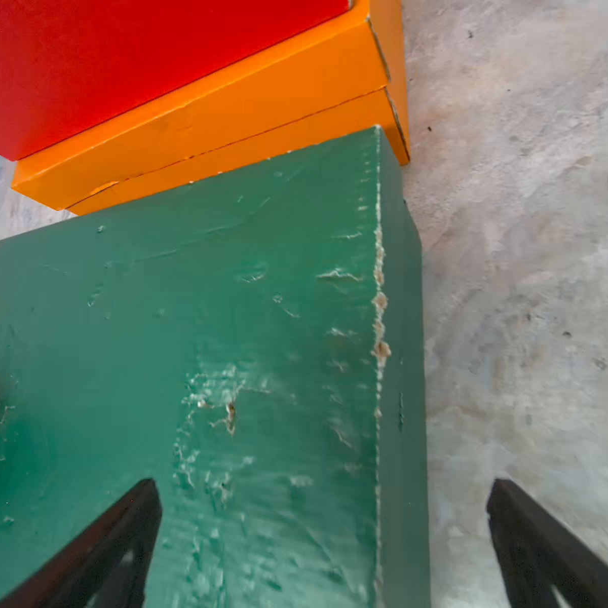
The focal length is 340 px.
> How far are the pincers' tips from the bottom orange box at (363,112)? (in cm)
Around 21.2 cm
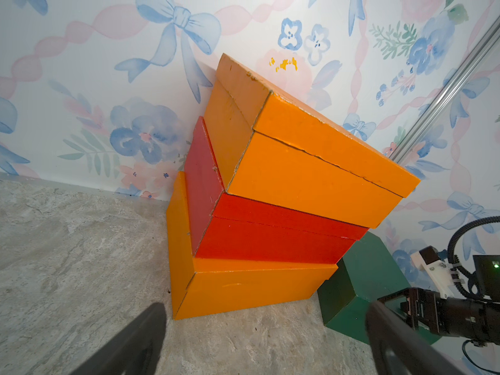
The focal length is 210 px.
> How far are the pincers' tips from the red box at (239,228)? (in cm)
Around 20.8 cm
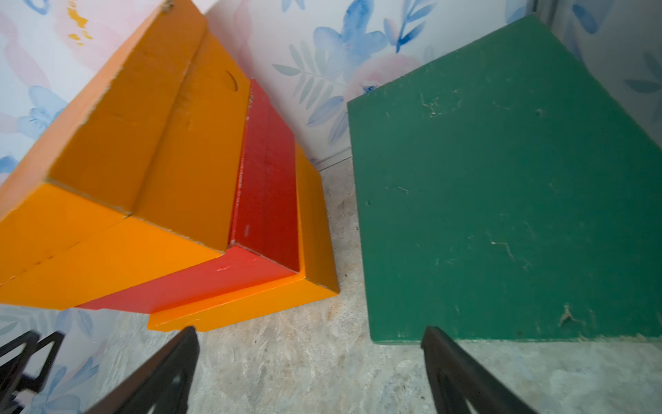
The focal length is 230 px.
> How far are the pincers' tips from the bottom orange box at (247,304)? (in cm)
Around 30.9 cm
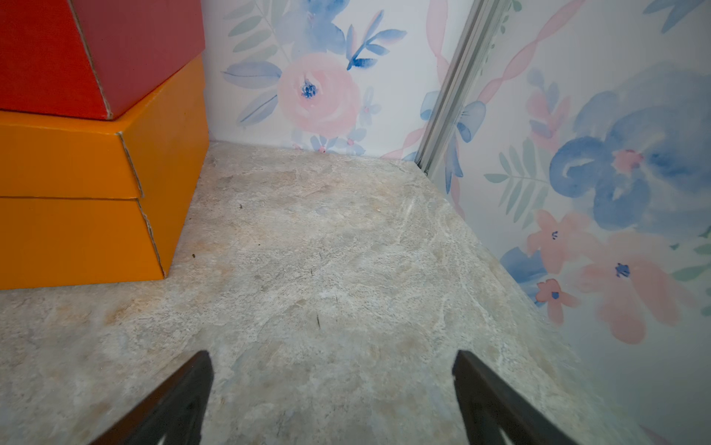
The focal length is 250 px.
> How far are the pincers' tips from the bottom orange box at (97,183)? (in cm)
Around 16.8 cm
